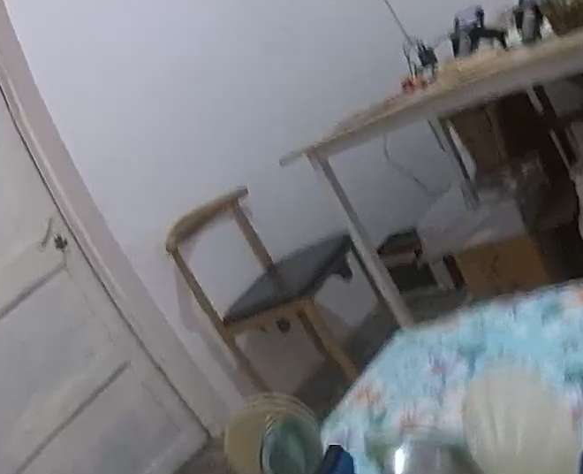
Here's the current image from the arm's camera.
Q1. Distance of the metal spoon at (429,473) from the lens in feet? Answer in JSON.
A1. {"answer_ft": 0.7}

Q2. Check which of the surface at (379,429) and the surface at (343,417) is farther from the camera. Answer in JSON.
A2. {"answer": "surface at (343,417)"}

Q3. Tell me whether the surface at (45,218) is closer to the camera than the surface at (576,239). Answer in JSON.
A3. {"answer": false}

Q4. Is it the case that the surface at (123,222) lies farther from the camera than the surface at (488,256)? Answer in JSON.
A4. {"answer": true}

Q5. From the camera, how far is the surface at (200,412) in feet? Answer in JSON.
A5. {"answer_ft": 6.1}

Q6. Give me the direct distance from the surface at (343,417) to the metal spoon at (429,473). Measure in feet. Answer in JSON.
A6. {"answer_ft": 1.1}

